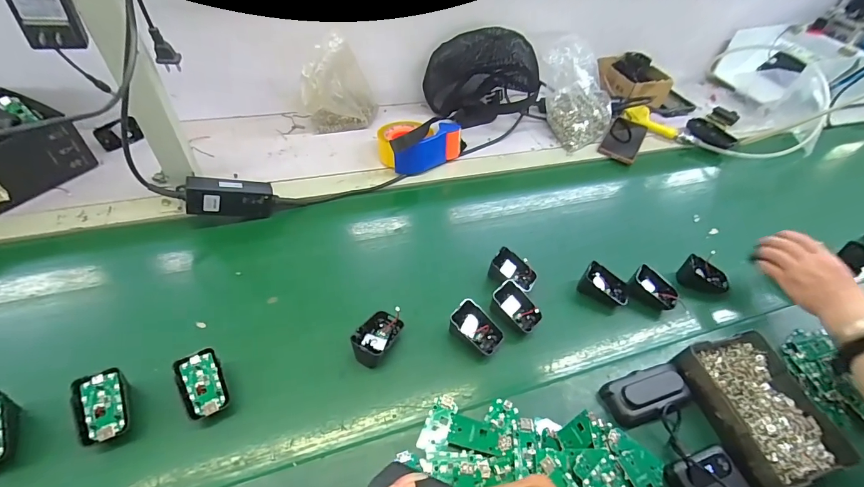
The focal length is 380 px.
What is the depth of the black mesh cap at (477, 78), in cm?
84.1
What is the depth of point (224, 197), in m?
0.564
